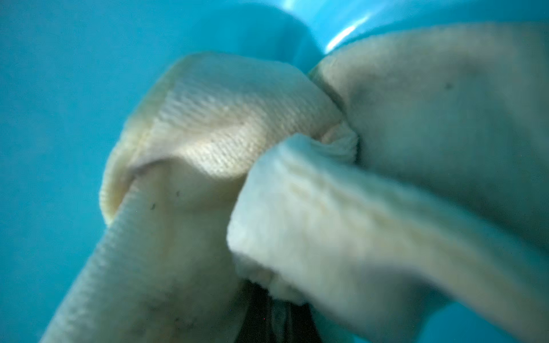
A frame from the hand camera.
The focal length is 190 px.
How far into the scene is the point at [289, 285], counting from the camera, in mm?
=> 78 millimetres
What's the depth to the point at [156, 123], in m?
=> 0.066 metres
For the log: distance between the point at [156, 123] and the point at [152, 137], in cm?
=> 0.6 centimetres
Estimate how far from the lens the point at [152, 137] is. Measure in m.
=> 0.069 metres
